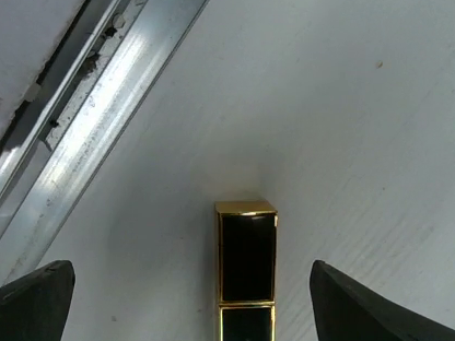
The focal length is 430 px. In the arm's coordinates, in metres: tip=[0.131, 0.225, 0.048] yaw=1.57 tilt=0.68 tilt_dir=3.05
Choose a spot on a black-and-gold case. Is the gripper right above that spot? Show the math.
Black-and-gold case: at (246, 294)
Spot straight below the gripper: (187, 244)
Error right in the image ≈ 0.023 m
Error up in the image ≈ -0.014 m
Image right, in the arm's axes = (cos(yaw), sin(yaw)) = (cos(1.57), sin(1.57)) = (0.001, 1.000)
Image up, in the arm's axes = (-sin(yaw), cos(yaw)) = (-1.000, 0.001)
Move = error right · image right + error up · image up = 0.023 · (0.001, 1.000) + (-0.014) · (-1.000, 0.001) = (0.014, 0.023) m
New position = tip + move = (0.131, 0.225) + (0.014, 0.023) = (0.145, 0.248) m
Distance to move = √(0.014² + 0.023²) = 0.027 m
Lined up (within 0.02 m)? 0.027 ≥ 0.02, so no
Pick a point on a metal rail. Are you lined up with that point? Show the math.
Metal rail: at (93, 108)
Spot straight below the gripper: (187, 244)
Error right in the image ≈ -0.037 m
Error up in the image ≈ 0.056 m
Image right, in the arm's axes = (cos(yaw), sin(yaw)) = (cos(1.57), sin(1.57)) = (0.001, 1.000)
Image up, in the arm's axes = (-sin(yaw), cos(yaw)) = (-1.000, 0.001)
Move = error right · image right + error up · image up = -0.037 · (0.001, 1.000) + 0.056 · (-1.000, 0.001) = (-0.056, -0.037) m
New position = tip + move = (0.131, 0.225) + (-0.056, -0.037) = (0.075, 0.188) m
Distance to move = √((-0.056)² + (-0.037)²) = 0.067 m
Lined up (within 0.02 m)? 0.067 ≥ 0.02, so no
